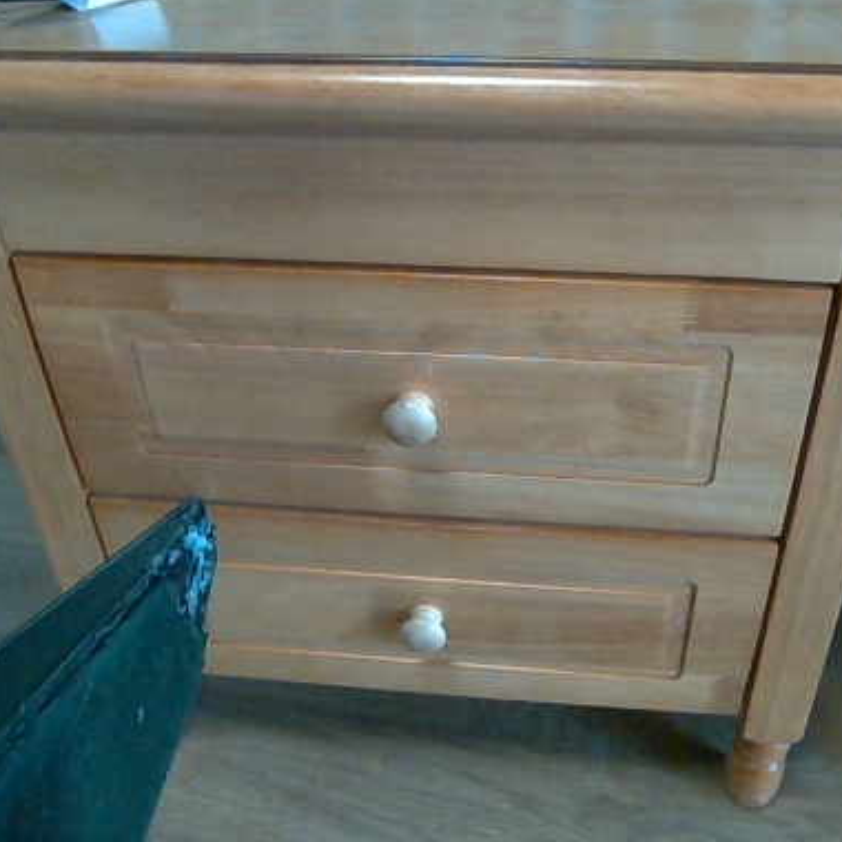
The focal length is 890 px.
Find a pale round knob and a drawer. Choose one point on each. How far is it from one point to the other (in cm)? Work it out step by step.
Pale round knob: at (408, 419), depth: about 40.2 cm
Drawer: at (641, 404), depth: about 40.7 cm
Offset across the image: about 10.7 cm
Depth offset = 40.7 - 40.2 = 0.5 cm
Distance = sqrt(offset across the image^2 + depth offset^2) = sqrt(10.7^2 + 0.5^2) = 10.7 cm
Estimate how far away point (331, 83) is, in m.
0.330
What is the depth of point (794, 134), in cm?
32.5
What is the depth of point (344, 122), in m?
0.339
